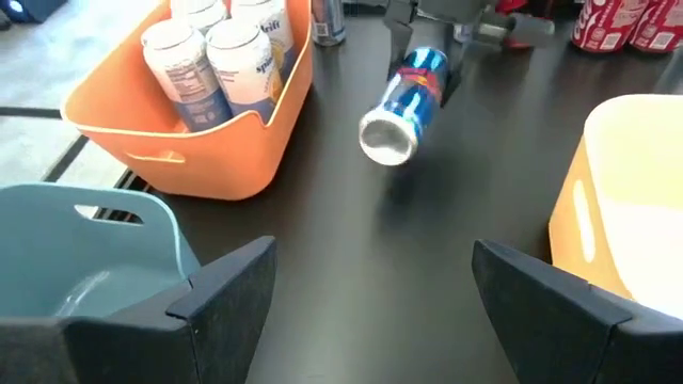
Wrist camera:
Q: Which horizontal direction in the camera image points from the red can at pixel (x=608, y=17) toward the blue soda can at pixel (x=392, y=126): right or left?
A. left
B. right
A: A
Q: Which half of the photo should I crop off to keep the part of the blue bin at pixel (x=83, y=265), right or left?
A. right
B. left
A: A
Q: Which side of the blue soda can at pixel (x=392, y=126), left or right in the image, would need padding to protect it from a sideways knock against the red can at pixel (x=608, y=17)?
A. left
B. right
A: B
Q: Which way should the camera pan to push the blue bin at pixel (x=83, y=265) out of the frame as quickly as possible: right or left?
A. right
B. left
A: A
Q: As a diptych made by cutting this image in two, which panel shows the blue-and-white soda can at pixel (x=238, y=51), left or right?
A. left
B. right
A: A
